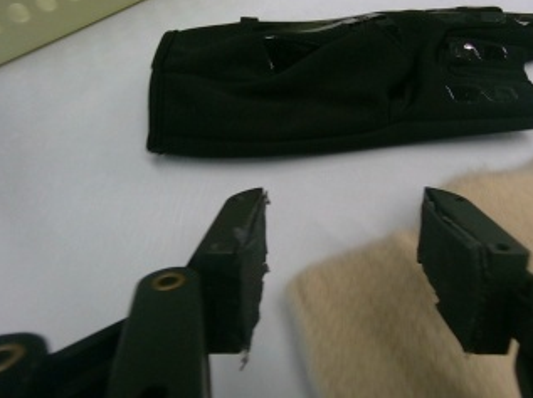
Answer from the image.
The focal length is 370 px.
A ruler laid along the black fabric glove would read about 18.1 cm.
